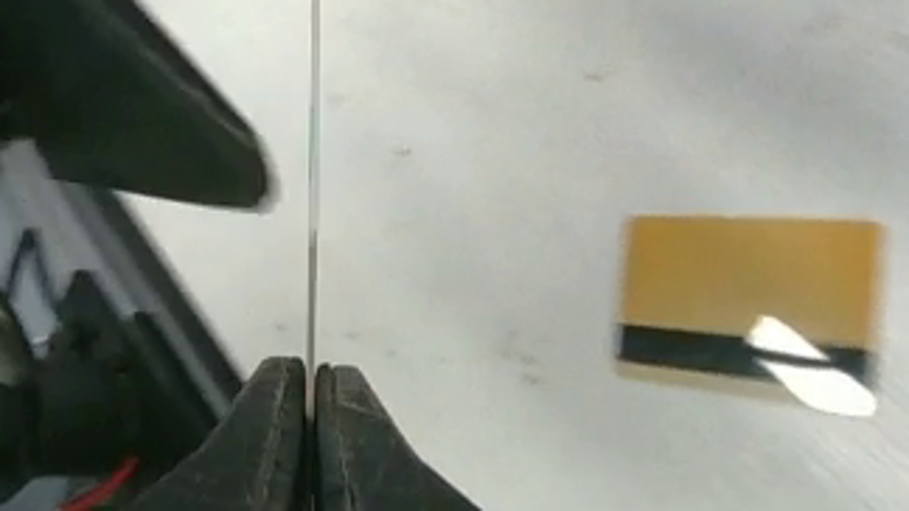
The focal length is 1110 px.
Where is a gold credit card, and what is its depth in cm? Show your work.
Pixel: (739, 304)
Edges: (745, 395), (753, 221)
Size in pixels = sqrt((753 - 745)^2 + (395 - 221)^2) = 174 px
Real size ≈ 5.2 cm
Distance from the camera = focal length * real size / size in pixels = 1110 * 5.2 / 174 = 33.2 cm
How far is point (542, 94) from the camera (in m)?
0.401
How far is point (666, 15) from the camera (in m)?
0.361
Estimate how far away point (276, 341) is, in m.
0.515
